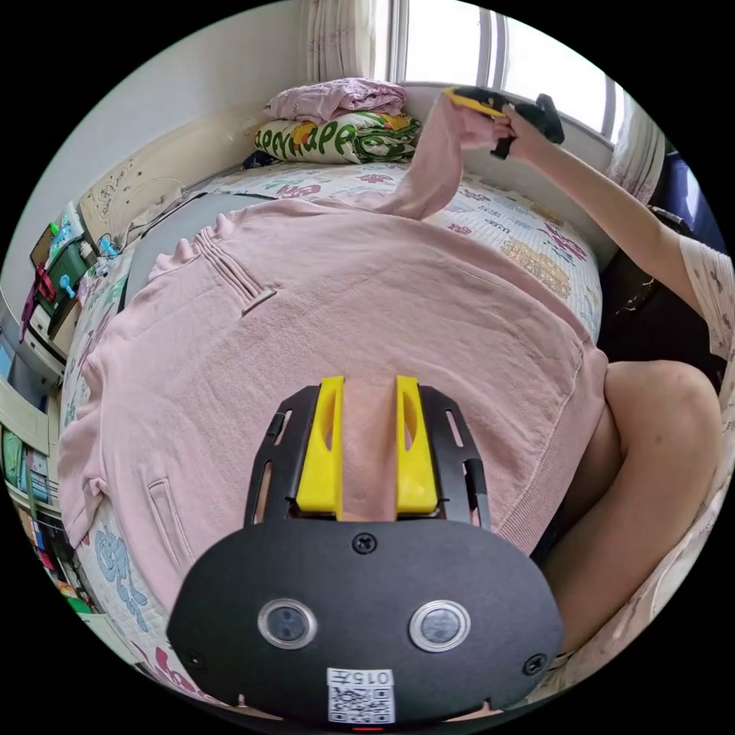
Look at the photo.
### Determine whether point (314, 527) or point (217, 357) is closer to the camera.
point (314, 527)

### How far from the camera would you say point (247, 340) is? (Unit: centimeters) Number only.
16.1

### Give me the range from the camera to point (196, 378). (Unit: centimeters) Number only.
14.8

### Measured from the camera, is point (458, 485) farther than point (203, 377)?
no

### Distance between point (196, 378) and point (196, 393) please
(Unit: centimeters) Number only.
1.4

